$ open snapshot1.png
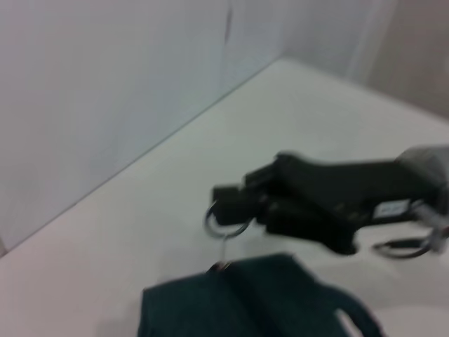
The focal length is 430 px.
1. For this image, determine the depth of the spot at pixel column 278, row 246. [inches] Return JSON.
{"result_in": 18.9}
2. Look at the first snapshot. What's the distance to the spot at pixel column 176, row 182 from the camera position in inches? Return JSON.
{"result_in": 21.0}
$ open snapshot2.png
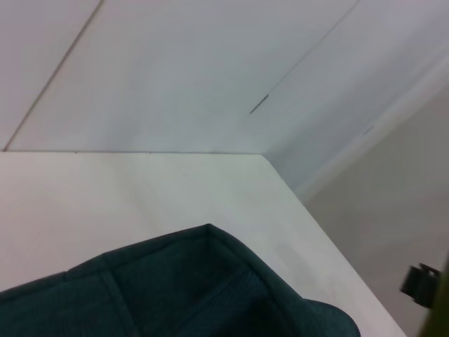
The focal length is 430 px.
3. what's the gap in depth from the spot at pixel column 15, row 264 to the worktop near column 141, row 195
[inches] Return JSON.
{"result_in": 6.9}
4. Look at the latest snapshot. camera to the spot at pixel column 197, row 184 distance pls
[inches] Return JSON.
{"result_in": 25.6}
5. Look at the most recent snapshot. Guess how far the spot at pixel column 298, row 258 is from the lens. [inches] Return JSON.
{"result_in": 28.1}
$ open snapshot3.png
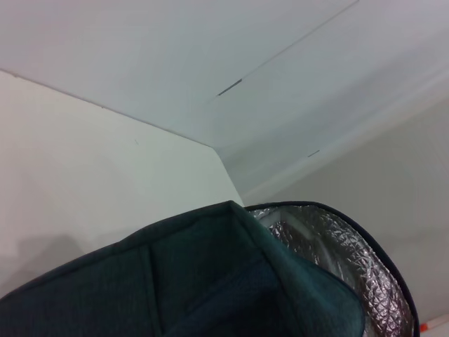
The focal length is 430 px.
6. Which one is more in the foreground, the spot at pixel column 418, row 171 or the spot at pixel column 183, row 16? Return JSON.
{"result": "spot at pixel column 183, row 16"}
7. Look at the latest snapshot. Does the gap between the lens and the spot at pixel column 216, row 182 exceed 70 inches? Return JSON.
{"result": false}
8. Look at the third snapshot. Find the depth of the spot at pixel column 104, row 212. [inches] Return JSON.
{"result_in": 16.5}
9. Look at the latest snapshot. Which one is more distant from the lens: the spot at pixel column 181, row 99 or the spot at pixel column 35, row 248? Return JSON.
{"result": "spot at pixel column 181, row 99"}
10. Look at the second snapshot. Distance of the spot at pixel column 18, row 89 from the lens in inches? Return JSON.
{"result_in": 14.9}
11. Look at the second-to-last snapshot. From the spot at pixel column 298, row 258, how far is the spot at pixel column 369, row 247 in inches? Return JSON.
{"result_in": 34.2}
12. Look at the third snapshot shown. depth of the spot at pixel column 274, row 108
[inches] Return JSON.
{"result_in": 30.9}
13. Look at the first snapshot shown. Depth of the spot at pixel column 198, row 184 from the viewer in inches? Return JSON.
{"result_in": 21.0}
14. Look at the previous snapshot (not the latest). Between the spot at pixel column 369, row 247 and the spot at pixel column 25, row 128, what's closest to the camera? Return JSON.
{"result": "spot at pixel column 25, row 128"}
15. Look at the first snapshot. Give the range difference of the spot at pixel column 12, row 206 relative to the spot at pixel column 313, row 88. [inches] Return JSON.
{"result_in": -12.2}
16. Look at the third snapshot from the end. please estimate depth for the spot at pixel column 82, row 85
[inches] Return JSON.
{"result_in": 15.9}
